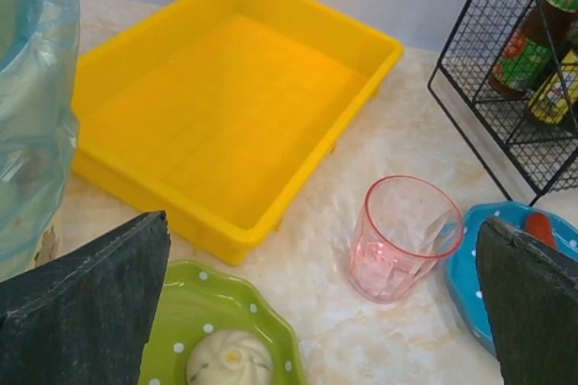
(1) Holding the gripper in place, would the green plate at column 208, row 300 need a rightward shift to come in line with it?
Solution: yes
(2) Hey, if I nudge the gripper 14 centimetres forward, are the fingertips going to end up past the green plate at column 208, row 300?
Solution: yes
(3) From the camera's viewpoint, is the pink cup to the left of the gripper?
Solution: no
